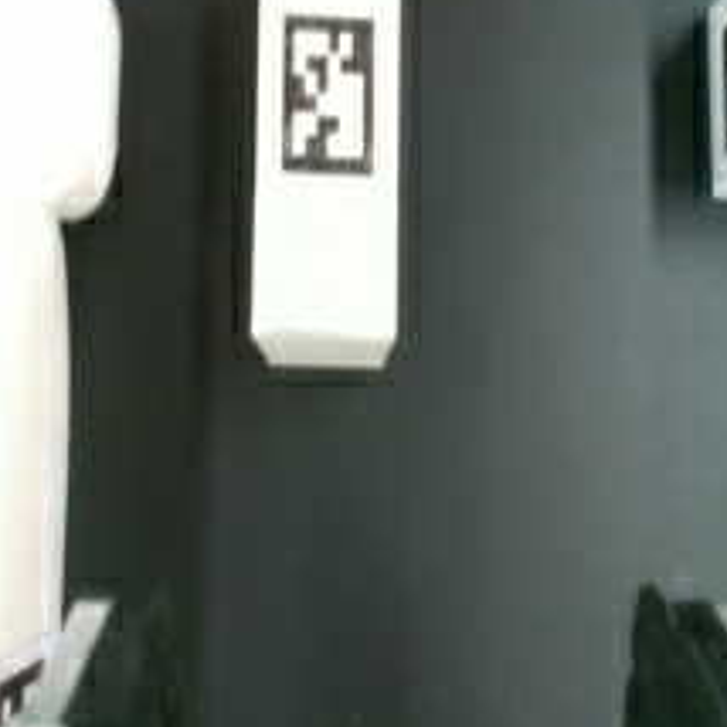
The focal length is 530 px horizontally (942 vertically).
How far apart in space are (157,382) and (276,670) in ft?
0.170

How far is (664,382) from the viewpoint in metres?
0.146

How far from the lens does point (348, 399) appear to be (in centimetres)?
14.2

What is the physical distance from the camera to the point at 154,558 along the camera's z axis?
0.137 meters

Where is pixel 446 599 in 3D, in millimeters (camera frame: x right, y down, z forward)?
(22, 34, 139)

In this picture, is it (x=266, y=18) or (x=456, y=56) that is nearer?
(x=266, y=18)

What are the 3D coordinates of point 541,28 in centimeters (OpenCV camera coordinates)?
(5.1, -5.4, 15.2)

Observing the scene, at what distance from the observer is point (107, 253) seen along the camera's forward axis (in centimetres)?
14.3

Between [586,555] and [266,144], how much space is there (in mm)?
100

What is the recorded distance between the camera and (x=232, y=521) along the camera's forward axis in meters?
0.139

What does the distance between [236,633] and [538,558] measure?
0.258 ft

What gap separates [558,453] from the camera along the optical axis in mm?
143

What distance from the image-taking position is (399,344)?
0.144 metres

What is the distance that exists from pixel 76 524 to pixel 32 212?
0.044 metres

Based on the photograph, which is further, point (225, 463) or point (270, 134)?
point (225, 463)

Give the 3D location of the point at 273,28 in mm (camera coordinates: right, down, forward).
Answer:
(-20, -41, 118)

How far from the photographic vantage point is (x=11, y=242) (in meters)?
0.118

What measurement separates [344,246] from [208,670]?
7.0 centimetres

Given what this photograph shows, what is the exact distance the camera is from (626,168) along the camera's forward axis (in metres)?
0.150

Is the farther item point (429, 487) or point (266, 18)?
point (429, 487)

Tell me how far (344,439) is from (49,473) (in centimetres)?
7.1
